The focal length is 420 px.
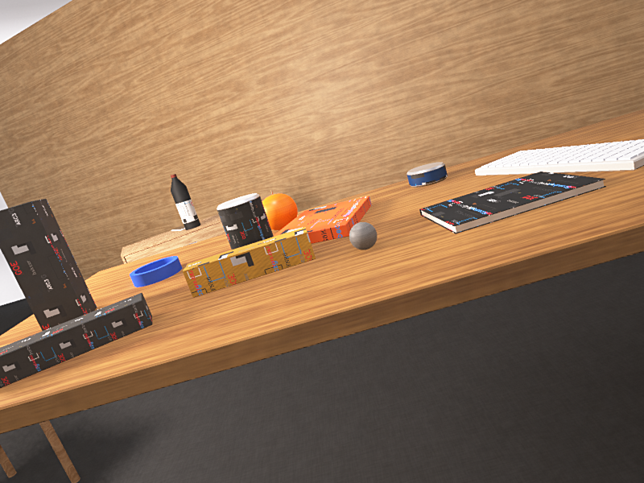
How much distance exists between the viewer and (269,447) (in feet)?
4.520

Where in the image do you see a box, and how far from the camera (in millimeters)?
[330, 220], 761 millimeters

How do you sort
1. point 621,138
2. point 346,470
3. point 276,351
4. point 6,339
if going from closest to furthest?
point 276,351 → point 6,339 → point 621,138 → point 346,470

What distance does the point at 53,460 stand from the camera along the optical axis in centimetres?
167.4

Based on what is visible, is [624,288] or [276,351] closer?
[276,351]

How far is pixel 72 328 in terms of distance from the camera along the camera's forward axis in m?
0.522

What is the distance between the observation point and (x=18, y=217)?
0.624 metres

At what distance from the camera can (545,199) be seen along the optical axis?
55.4cm

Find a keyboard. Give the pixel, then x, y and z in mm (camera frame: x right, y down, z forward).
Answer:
(571, 159), at (406, -133, 683)

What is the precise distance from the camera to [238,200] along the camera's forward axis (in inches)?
26.83

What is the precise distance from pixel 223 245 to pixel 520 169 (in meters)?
0.621

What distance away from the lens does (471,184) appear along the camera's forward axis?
2.619 ft

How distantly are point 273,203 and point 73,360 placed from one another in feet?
1.545

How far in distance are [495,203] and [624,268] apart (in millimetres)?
1606

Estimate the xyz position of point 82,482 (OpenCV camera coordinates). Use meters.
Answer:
(-0.848, 0.854, 1.486)

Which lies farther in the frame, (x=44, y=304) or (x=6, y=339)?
(x=6, y=339)

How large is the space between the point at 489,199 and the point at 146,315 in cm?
51.1

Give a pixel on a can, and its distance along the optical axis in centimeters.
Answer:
[245, 220], 66.6 centimeters

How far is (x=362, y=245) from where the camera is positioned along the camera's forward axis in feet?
1.914

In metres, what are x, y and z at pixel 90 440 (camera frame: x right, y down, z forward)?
(-0.955, 0.822, 1.730)
